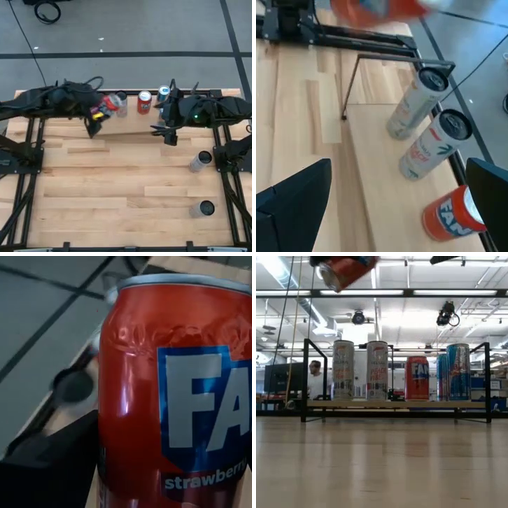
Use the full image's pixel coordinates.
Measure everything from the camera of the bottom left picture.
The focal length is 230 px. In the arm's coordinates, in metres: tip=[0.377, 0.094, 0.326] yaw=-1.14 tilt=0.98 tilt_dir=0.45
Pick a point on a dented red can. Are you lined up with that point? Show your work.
Dented red can: at (179, 389)
Where the gripper would land if lowered straight down: (176, 423)
Error right in the image ≈ -0.001 m
Error up in the image ≈ -0.010 m, ignoring height (the point only appears above the landing spot because of the viewpoint)
Image right, in the arm's axes = (cos(yaw), sin(yaw)) = (cos(-1.14), sin(-1.14)) = (0.418, -0.909)
Image up, in the arm's axes = (-sin(yaw), cos(yaw)) = (0.909, 0.418)
Move = error right · image right + error up · image up = -0.001 · (0.418, -0.909) + (-0.010) · (0.909, 0.418) = (-0.010, -0.003) m
New position = tip + move = (0.377, 0.094) + (-0.010, -0.003) = (0.367, 0.091) m
Distance to move = √((-0.010)² + (-0.003)²) = 0.010 m
Lined up (within 0.02 m)? 0.010 < 0.02, so yes
